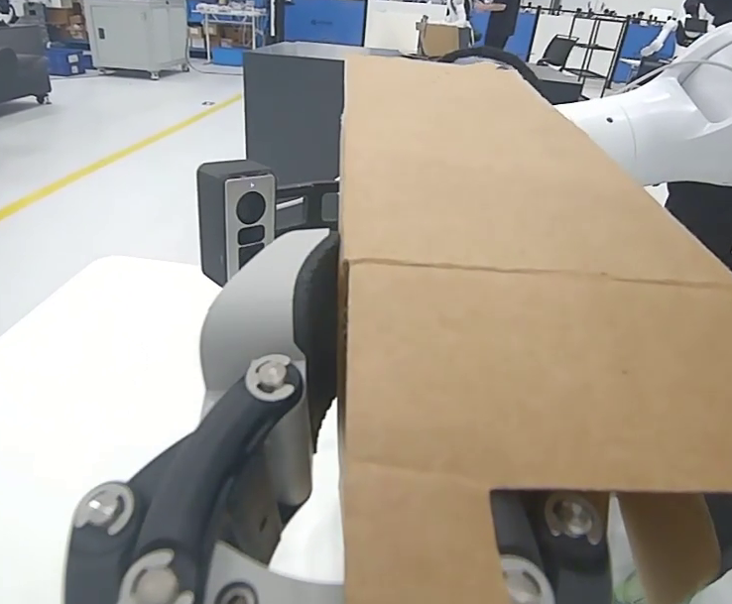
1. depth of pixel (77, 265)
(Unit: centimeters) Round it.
Its depth is about 182 cm.
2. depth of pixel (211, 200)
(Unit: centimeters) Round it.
Its depth is about 23 cm.
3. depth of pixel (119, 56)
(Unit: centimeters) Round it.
Its depth is about 506 cm.
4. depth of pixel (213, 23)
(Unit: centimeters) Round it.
Its depth is about 601 cm.
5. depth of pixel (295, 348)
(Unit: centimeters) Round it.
Its depth is about 9 cm.
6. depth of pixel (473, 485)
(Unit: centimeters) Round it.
Its depth is about 7 cm.
